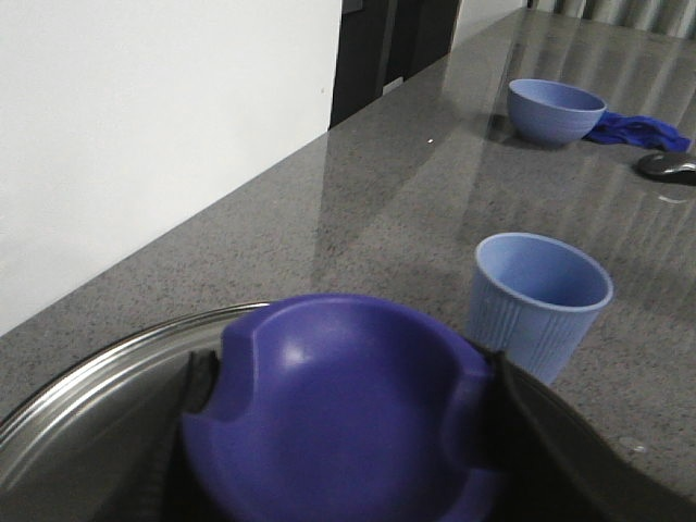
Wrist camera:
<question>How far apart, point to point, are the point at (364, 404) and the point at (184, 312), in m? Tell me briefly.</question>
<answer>Straight-line distance, the point at (364, 404) to the point at (184, 312): 0.336m.</answer>
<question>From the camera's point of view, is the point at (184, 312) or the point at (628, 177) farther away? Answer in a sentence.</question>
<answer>Between the point at (628, 177) and the point at (184, 312), the more distant from the lens is the point at (628, 177).</answer>
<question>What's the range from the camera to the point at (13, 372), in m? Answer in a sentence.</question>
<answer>The camera sees the point at (13, 372) at a depth of 0.345m.</answer>
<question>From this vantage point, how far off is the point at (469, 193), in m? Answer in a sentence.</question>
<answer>By my estimate, the point at (469, 193) is 0.649m from the camera.</answer>
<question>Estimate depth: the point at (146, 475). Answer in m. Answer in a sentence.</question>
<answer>In this image, the depth of the point at (146, 475) is roughly 0.068m.</answer>
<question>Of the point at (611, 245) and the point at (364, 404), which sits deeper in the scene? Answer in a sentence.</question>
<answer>Between the point at (611, 245) and the point at (364, 404), the greater distance from the camera belongs to the point at (611, 245).</answer>
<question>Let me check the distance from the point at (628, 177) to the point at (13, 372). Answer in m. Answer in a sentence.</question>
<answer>The distance of the point at (628, 177) from the point at (13, 372) is about 0.748m.</answer>
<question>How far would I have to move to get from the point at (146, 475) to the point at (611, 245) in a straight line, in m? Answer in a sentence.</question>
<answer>The estimated distance from the point at (611, 245) to the point at (146, 475) is 0.603m.</answer>
